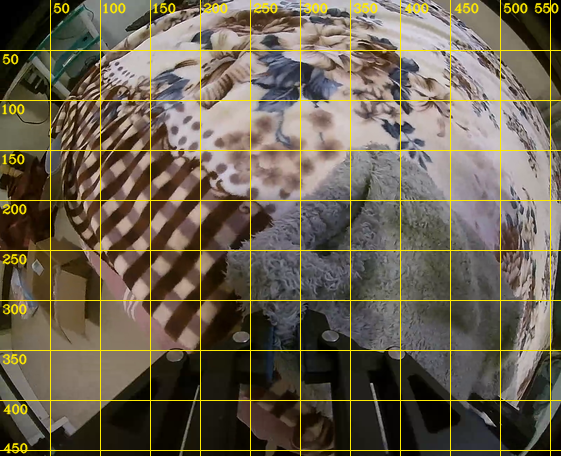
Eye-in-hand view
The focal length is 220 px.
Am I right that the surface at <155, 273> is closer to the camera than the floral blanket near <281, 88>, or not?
Yes
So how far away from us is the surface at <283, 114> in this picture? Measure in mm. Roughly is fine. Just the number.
185
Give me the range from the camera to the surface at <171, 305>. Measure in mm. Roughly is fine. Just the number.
151
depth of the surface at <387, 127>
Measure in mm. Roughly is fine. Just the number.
193
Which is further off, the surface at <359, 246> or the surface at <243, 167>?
surface at <243, 167>
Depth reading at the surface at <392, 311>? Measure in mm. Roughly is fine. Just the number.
127
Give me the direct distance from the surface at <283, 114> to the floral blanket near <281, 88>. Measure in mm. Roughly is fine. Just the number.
38
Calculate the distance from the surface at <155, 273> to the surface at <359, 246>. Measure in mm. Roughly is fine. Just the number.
158
